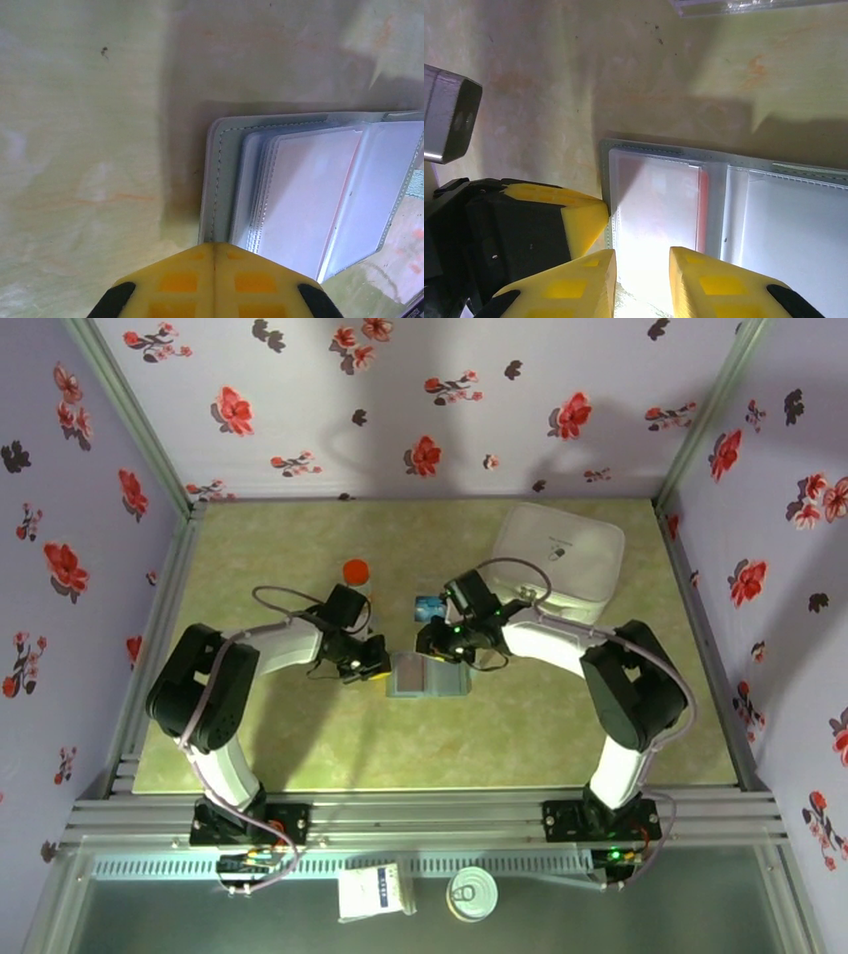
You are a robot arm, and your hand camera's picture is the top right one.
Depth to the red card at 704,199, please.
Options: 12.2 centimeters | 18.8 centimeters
12.2 centimeters
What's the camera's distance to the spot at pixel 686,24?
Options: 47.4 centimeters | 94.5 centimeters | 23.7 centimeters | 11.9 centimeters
11.9 centimeters
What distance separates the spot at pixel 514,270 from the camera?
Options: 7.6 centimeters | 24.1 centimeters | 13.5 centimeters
13.5 centimeters
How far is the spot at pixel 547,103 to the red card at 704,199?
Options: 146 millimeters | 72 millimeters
146 millimeters
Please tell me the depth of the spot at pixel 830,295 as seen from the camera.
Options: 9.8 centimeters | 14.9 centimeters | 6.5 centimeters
9.8 centimeters
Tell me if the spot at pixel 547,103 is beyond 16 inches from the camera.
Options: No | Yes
No
